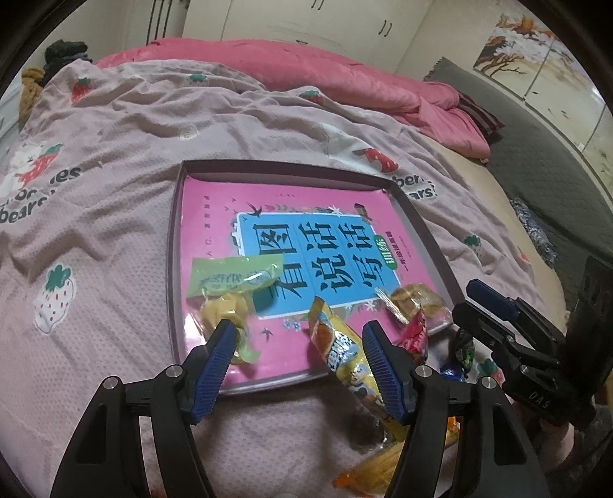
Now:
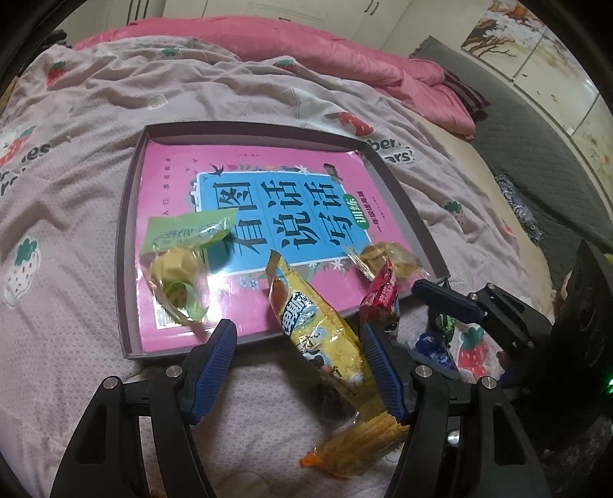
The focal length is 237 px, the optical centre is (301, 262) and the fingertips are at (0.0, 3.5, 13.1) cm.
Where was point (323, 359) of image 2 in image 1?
[366, 391]
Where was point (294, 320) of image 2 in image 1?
[339, 358]
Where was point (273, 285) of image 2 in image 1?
[317, 328]
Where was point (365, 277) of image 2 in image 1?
[396, 319]
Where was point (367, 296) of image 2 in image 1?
[403, 341]
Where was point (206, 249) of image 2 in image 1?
[252, 293]
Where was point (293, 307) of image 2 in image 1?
[337, 347]
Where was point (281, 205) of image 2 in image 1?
[319, 249]
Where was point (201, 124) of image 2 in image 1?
[238, 163]
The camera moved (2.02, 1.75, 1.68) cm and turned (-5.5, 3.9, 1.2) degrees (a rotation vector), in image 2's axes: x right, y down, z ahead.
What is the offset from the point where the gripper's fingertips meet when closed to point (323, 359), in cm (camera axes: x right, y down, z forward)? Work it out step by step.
In image 1: (366, 391)
Lens distortion: too large to triangulate
Depth by eye ≈ 11.6 cm
Right of the camera ≈ 1.1 cm
Down from the camera ≈ 5.1 cm
Offset = (right, down, depth) - fingertips = (1.1, 5.1, 11.6) - (0.0, 3.5, 13.1) = (1.1, 1.6, -1.5) cm
If I closed now, would that point be between the fingertips? maybe
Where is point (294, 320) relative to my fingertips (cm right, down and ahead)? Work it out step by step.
In image 1: (339, 358)
Lens distortion: too large to triangulate
Depth by eye ≈ 12.7 cm
Right of the camera = (x - centre x) · depth / focal length = (294 - 301) · 12.7 / 237 = -0.4 cm
Down from the camera = (y - centre y) · depth / focal length = (320 - 262) · 12.7 / 237 = 3.1 cm
Offset = (right, down, depth) - fingertips = (-0.4, 3.1, 12.7) - (0.0, 3.5, 13.1) = (-0.4, -0.4, -0.4) cm
If I closed now, would that point be between the fingertips? yes
